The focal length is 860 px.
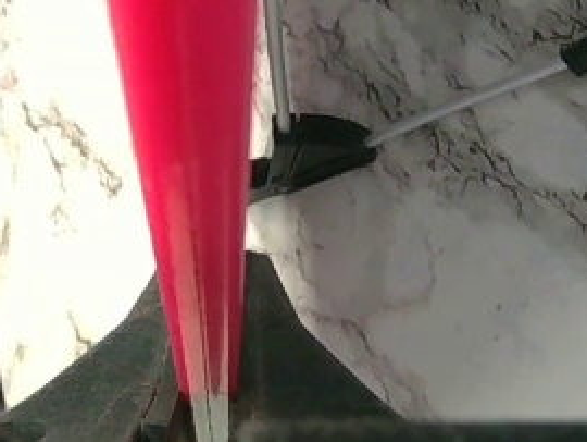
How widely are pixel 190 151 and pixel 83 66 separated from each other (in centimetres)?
42.9

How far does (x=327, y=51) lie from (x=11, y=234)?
225 millimetres

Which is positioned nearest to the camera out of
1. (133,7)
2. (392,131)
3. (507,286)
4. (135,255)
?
(133,7)

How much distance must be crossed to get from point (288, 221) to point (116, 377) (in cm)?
25.4

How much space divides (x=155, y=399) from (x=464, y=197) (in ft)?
0.727

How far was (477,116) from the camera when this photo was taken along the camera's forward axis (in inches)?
11.80

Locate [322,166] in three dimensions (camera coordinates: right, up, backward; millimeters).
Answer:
(11, 21, -330)

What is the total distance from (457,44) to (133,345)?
0.783ft

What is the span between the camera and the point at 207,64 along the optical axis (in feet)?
0.195

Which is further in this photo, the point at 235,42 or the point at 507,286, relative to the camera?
the point at 507,286

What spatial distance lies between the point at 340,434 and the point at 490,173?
0.266 m

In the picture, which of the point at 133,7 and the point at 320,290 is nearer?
the point at 133,7

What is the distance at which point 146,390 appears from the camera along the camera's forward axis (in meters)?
0.089

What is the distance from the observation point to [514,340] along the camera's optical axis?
272 mm

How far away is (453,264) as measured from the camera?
29.1cm

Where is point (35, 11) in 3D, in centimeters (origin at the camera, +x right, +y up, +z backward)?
(-16.2, 13.1, -52.3)

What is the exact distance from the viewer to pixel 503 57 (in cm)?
29.9

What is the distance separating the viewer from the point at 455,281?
290 mm

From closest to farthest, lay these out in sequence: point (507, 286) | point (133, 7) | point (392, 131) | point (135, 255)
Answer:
point (133, 7) < point (507, 286) < point (392, 131) < point (135, 255)

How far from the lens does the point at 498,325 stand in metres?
0.276

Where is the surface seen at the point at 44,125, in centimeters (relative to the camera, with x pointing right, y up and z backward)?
(-14.3, 5.5, -48.3)

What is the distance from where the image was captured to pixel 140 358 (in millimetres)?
98

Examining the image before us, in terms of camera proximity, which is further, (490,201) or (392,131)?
(392,131)
